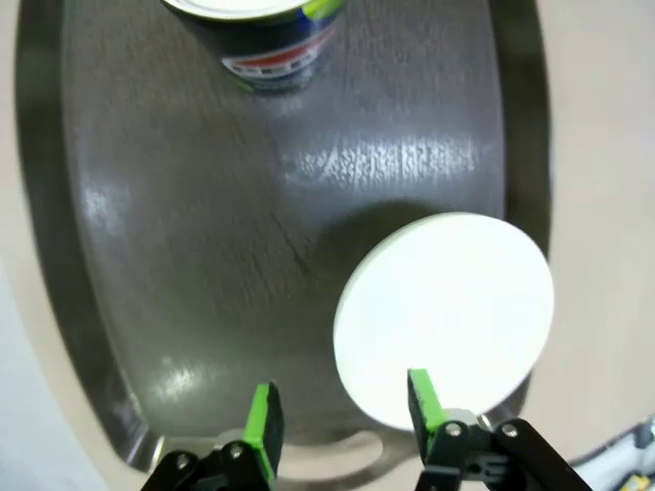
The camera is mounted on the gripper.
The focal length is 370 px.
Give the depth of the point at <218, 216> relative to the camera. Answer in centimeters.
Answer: 17.9 centimeters
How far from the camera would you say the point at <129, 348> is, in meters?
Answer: 0.194 meters
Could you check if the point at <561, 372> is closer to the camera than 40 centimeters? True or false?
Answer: true
